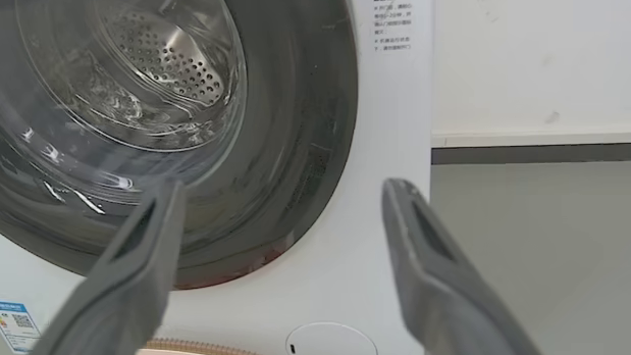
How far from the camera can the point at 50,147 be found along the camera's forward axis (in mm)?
554

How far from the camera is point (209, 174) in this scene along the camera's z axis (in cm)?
50.4

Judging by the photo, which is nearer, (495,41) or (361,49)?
(361,49)

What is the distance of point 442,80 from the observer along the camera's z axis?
1051 mm

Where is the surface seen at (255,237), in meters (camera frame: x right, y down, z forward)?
(-0.060, 0.058, 0.487)

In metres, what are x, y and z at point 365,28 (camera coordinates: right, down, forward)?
(0.040, -0.124, 0.421)

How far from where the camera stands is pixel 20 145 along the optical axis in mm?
532

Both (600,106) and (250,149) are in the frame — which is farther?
(600,106)

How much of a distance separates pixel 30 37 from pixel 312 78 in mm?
324

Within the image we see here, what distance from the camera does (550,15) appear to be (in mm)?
971

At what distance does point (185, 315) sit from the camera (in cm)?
64.1

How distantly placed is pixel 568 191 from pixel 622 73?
25.0cm

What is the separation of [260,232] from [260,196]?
0.124ft

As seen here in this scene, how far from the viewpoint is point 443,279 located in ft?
0.282

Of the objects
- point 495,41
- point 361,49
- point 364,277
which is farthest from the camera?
point 495,41

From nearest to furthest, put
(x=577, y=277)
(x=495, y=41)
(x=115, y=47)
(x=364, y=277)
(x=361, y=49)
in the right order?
(x=361, y=49) → (x=115, y=47) → (x=364, y=277) → (x=577, y=277) → (x=495, y=41)

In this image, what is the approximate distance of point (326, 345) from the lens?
2.109 ft

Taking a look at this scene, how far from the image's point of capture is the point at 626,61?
100.5cm

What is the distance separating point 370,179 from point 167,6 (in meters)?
0.257

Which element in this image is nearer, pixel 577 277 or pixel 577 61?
pixel 577 277

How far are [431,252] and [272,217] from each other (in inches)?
15.19

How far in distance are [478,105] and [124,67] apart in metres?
0.776

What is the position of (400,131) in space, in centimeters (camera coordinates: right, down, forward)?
(7.5, -4.3, 46.9)
